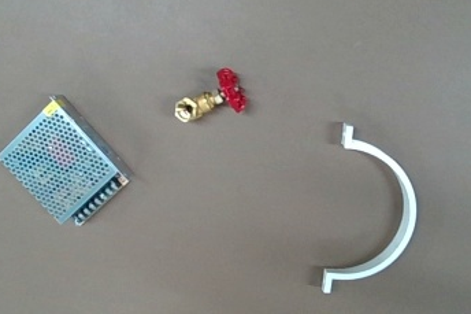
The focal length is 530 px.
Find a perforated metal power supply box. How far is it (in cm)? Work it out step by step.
Location: (59, 159)
Edges: (28, 124), (103, 205)
Size in pixels = sqrt((103 - 28)^2 + (205 - 124)^2) = 110 px
Actual size: about 12.6 cm
Distance = focal length * actual size / size in pixels = 530 * 12.6 / 110 = 60.7 cm
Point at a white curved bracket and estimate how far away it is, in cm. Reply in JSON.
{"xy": [390, 252], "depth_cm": 60.9}
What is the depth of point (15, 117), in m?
0.645
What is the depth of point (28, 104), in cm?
64.1
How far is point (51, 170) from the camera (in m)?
0.621
